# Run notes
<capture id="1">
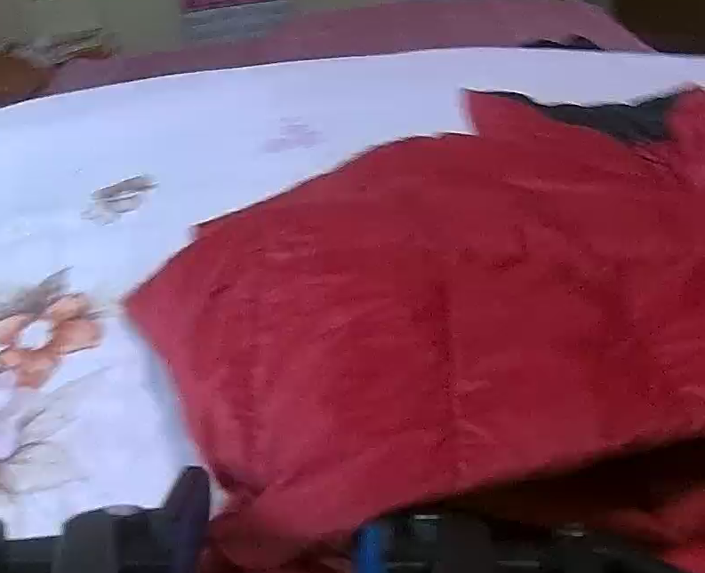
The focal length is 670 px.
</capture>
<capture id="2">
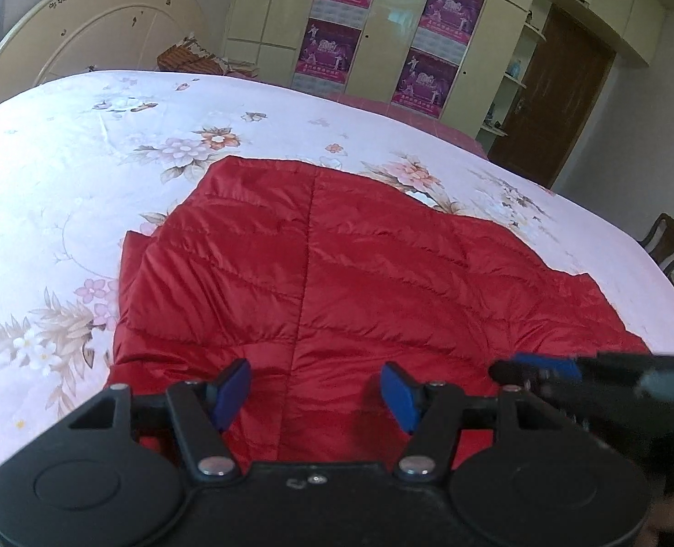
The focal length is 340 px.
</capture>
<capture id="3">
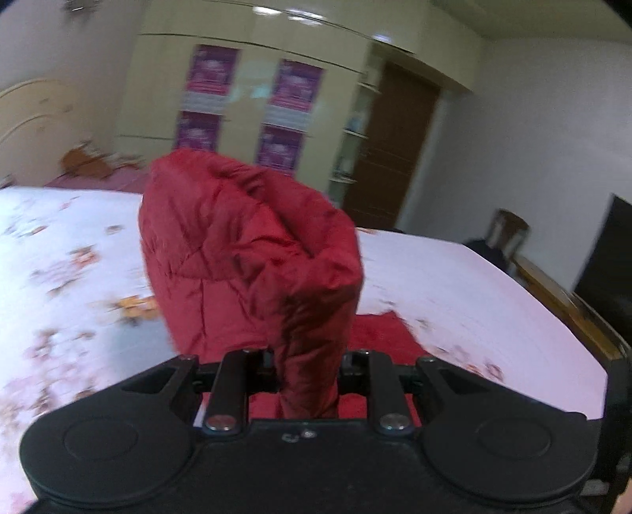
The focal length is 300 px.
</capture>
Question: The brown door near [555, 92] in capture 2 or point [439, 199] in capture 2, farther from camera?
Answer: The brown door near [555, 92] in capture 2 is the more distant one.

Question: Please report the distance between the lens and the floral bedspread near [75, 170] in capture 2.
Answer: About 27.2 centimetres.

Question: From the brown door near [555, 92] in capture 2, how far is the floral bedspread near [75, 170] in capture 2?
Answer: Estimated: 343.7 centimetres.

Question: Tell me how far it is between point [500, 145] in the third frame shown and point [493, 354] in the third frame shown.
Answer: My estimate is 252.4 centimetres.

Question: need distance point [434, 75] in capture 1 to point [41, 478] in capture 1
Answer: About 40.5 centimetres apart.

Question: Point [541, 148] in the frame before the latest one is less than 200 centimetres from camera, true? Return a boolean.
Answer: False

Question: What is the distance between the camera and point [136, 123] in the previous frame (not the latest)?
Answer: It's roughly 38.6 centimetres from the lens.

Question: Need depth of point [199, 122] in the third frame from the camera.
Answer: Approximately 212.2 centimetres.

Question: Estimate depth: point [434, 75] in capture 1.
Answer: Looks like 48.5 centimetres.

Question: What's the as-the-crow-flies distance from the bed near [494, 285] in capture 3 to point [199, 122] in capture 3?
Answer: roughly 239.2 centimetres

